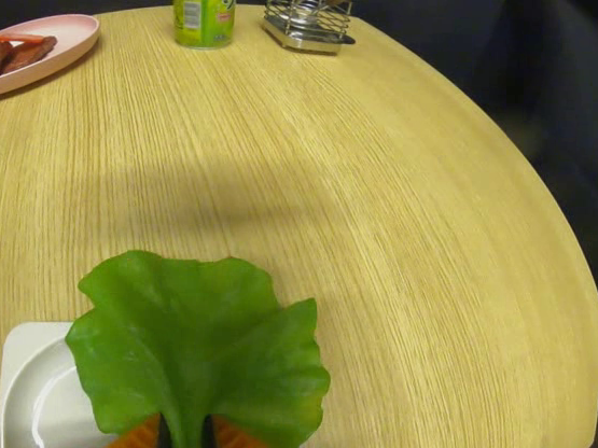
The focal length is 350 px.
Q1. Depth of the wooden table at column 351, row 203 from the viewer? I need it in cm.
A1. about 22.6 centimeters

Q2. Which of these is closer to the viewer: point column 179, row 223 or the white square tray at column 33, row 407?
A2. the white square tray at column 33, row 407

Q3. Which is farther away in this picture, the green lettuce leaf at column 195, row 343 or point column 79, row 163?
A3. point column 79, row 163

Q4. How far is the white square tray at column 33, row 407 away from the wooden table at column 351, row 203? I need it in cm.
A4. about 22.1 centimeters

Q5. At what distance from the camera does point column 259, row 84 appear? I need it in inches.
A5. about 11.4 inches

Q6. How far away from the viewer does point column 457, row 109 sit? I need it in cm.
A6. about 37.7 centimeters

